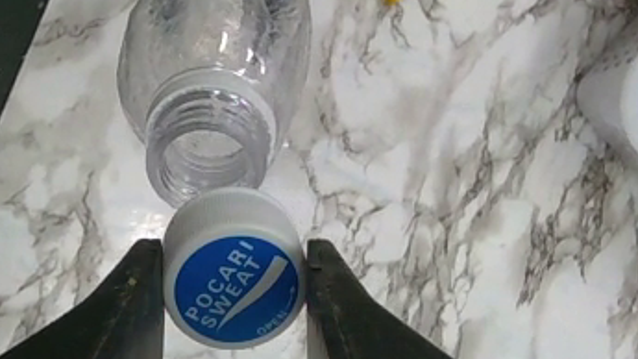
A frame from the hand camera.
### I need to line up with the bottle at 219,26. How far sideways in inches?
Left 0.2 inches.

### gripper pushed 6 inches where it points... still short of the bottle at 219,26?
No.

